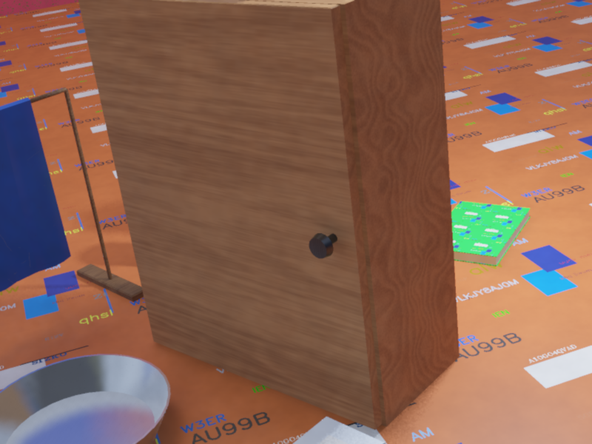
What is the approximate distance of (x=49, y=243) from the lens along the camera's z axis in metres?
1.359

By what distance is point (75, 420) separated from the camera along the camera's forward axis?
1.144 meters

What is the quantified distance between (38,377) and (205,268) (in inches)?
10.54

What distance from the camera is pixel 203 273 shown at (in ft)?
3.777

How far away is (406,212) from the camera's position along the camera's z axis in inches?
39.76

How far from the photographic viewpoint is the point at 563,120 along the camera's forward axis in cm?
191.1

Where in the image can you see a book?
(485,231)

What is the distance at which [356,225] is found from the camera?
3.114ft

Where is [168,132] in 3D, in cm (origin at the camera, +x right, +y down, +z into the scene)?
(-15.3, -10.8, 108.2)

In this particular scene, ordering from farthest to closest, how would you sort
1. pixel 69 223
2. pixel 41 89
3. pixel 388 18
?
pixel 41 89 > pixel 69 223 > pixel 388 18

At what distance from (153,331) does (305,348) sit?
0.979 ft

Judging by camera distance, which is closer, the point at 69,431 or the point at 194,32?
the point at 194,32

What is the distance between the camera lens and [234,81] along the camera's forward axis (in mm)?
975

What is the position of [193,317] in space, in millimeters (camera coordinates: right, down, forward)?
(-137, 127, 1206)

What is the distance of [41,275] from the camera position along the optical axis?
154.2cm

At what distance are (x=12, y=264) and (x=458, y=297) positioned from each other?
0.653 meters

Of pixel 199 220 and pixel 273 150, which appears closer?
pixel 273 150

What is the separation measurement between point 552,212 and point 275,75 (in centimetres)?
75.8
